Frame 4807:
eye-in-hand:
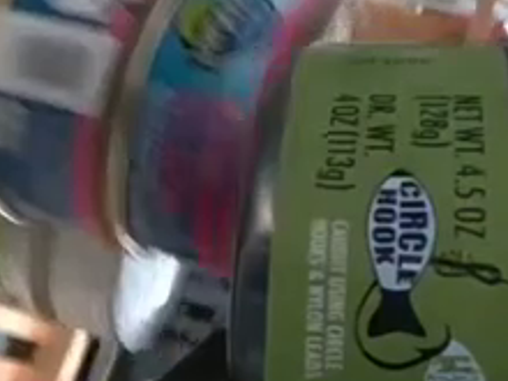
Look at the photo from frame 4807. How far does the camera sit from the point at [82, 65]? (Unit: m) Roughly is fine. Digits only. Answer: 0.19
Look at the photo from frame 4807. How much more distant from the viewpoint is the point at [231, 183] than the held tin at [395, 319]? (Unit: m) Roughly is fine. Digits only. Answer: 0.10
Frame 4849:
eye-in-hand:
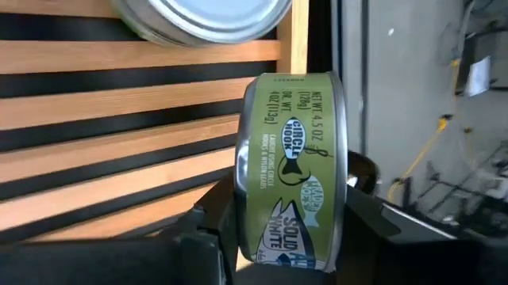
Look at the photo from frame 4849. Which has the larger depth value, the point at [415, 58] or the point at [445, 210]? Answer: point at [445, 210]
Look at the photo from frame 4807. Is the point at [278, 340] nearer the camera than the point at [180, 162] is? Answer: yes
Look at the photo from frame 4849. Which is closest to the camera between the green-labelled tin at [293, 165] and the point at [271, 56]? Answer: green-labelled tin at [293, 165]
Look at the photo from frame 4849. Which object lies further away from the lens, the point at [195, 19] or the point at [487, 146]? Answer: point at [487, 146]
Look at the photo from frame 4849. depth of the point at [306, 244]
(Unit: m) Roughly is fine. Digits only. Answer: 0.08
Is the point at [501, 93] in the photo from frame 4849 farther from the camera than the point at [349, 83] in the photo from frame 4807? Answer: yes
